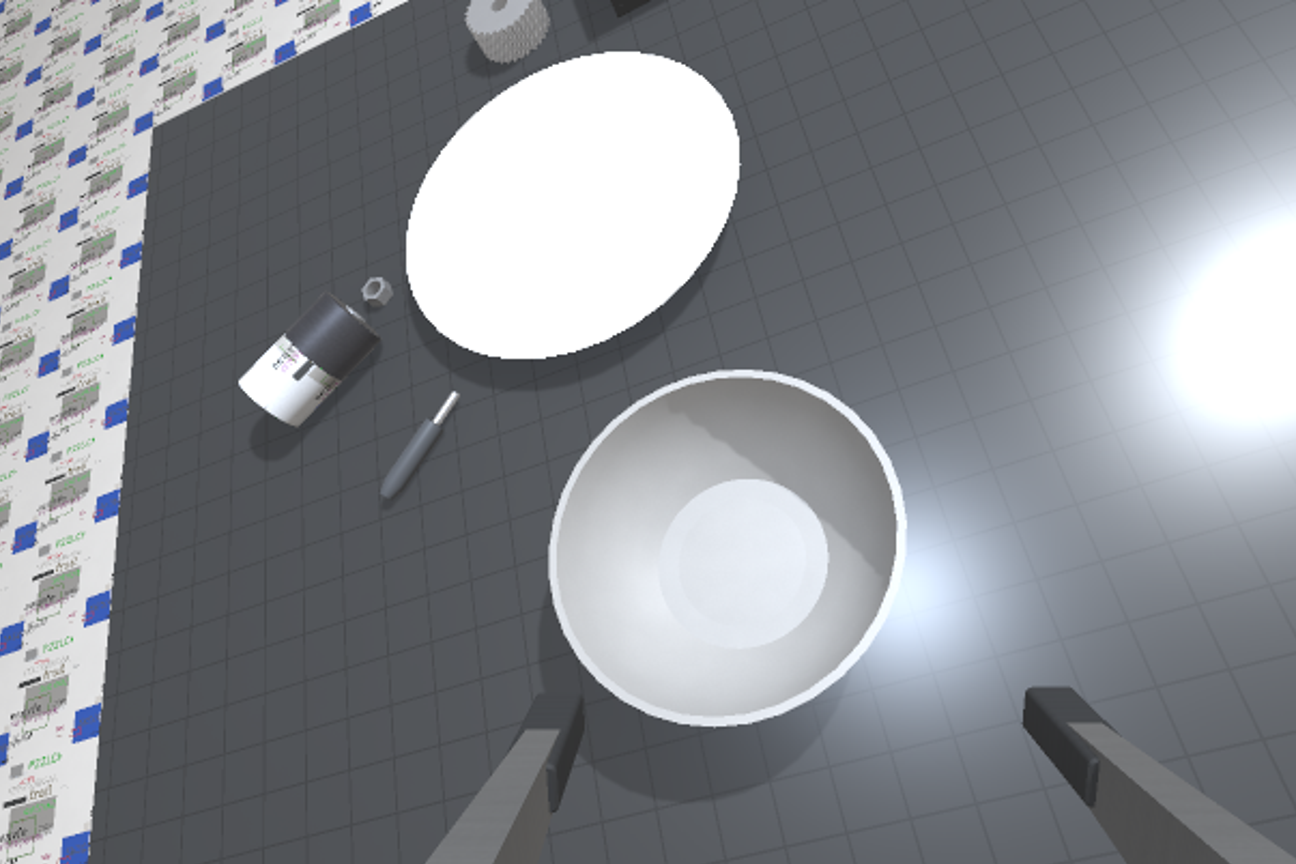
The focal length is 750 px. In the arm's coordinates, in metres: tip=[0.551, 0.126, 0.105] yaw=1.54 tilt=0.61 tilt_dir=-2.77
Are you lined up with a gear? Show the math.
Gear: pixel (508, 26)
Going straight down, the gripper lands at: (865, 736)
Error right in the image ≈ -0.160 m
Error up in the image ≈ 0.376 m
Image right, in the arm's axes = (cos(yaw), sin(yaw)) = (cos(1.54), sin(1.54)) = (0.031, 1.000)
Image up, in the arm's axes = (-sin(yaw), cos(yaw)) = (-1.000, 0.031)
Move = error right × image right + error up × image up = -0.160 × (0.031, 1.000) + 0.376 × (-1.000, 0.031) = (-0.381, -0.148) m
Target = tip + move = (0.551, 0.126) + (-0.381, -0.148) = (0.170, -0.022) m
Length of the move = √((-0.381)² + (-0.148)²) = 0.409 m
Lined up (within 0.02 m)? 0.409 ≥ 0.02, so no
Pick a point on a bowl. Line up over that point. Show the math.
Bowl: pixel (727, 549)
Going straight down, the gripper lands at: (865, 736)
Error right in the image ≈ -0.047 m
Error up in the image ≈ 0.072 m
Image right, in the arm's axes = (cos(yaw), sin(yaw)) = (cos(1.54), sin(1.54)) = (0.031, 1.000)
Image up, in the arm's axes = (-sin(yaw), cos(yaw)) = (-1.000, 0.031)
Move = error right × image right + error up × image up = -0.047 × (0.031, 1.000) + 0.072 × (-1.000, 0.031) = (-0.073, -0.045) m
Target = tip + move = (0.551, 0.126) + (-0.073, -0.045) = (0.478, 0.081) m
Length of the move = √((-0.073)² + (-0.045)²) = 0.086 m
Lined up to begin with (within 0.02 m)? 0.086 ≥ 0.02, so no
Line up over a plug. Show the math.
Plug: pixel (415, 452)
Going straight down, the gripper lands at: (865, 736)
Error right in the image ≈ -0.194 m
Error up in the image ≈ 0.131 m
Image right, in the arm's axes = (cos(yaw), sin(yaw)) = (cos(1.54), sin(1.54)) = (0.031, 1.000)
Image up, in the arm's axes = (-sin(yaw), cos(yaw)) = (-1.000, 0.031)
Move = error right × image right + error up × image up = -0.194 × (0.031, 1.000) + 0.131 × (-1.000, 0.031) = (-0.137, -0.190) m
Target = tip + move = (0.551, 0.126) + (-0.137, -0.190) = (0.414, -0.064) m
Length of the move = √((-0.137)² + (-0.190)²) = 0.234 m
Lined up to begin with (within 0.02 m)? 0.234 ≥ 0.02, so no
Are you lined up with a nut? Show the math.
Nut: pixel (377, 291)
Going straight down, the gripper lands at: (865, 736)
Error right in the image ≈ -0.237 m
Error up in the image ≈ 0.234 m
Image right, in the arm's axes = (cos(yaw), sin(yaw)) = (cos(1.54), sin(1.54)) = (0.031, 1.000)
Image up, in the arm's axes = (-sin(yaw), cos(yaw)) = (-1.000, 0.031)
Move = error right × image right + error up × image up = -0.237 × (0.031, 1.000) + 0.234 × (-1.000, 0.031) = (-0.241, -0.230) m
Target = tip + move = (0.551, 0.126) + (-0.241, -0.230) = (0.310, -0.104) m
Length of the move = √((-0.241)² + (-0.230)²) = 0.333 m
Lined up (within 0.02 m)? 0.333 ≥ 0.02, so no
